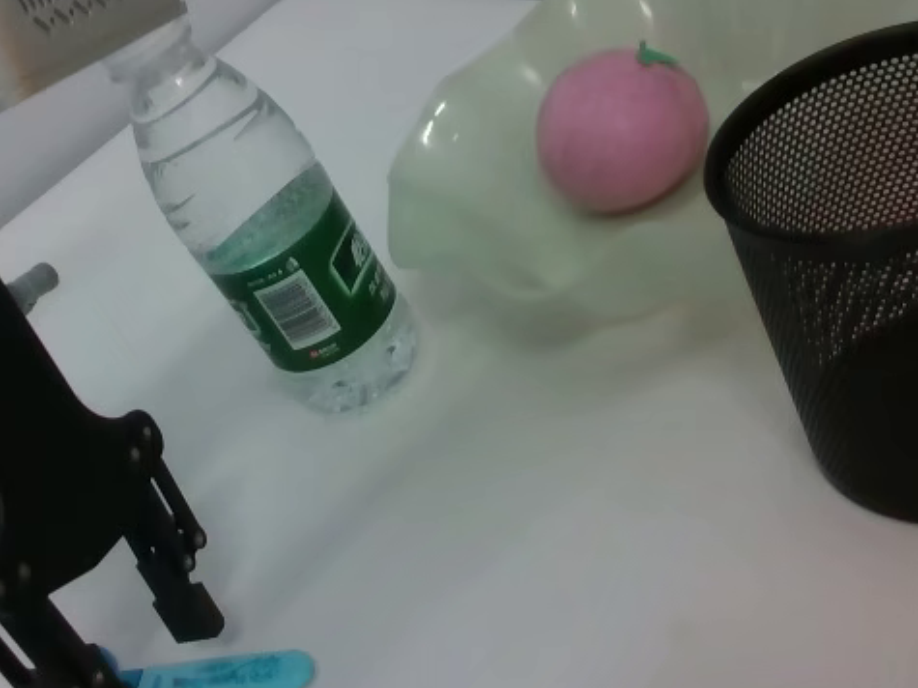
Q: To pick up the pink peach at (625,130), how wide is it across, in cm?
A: 6.6 cm.
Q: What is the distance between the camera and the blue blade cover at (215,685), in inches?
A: 15.4 in.
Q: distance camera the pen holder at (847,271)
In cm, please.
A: 26.3 cm.
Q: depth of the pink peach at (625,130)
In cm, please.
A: 44.1 cm.
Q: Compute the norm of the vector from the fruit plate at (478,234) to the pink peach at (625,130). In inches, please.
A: 2.8 in.
